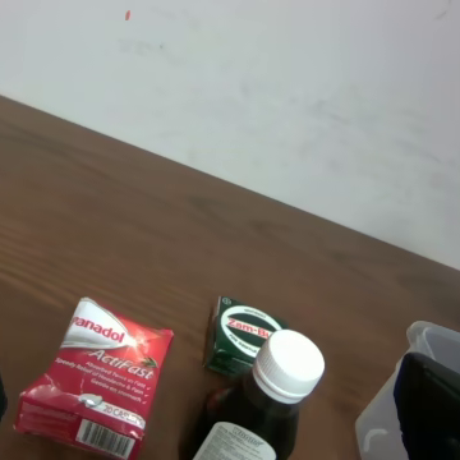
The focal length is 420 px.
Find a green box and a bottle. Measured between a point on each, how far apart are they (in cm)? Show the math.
Green box: at (242, 326), depth ≈ 33.3 cm
Bottle: at (244, 429), depth ≈ 20.7 cm
Difference across the image ≈ 2.7 cm
Depth difference = 33.3 - 20.7 = 12.6 cm
Total distance = sqrt(difference across the image^2 + depth difference^2) = sqrt(2.7^2 + 12.6^2) = 12.9 cm
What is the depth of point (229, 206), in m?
0.56
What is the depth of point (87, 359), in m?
0.24
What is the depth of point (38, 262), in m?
0.36
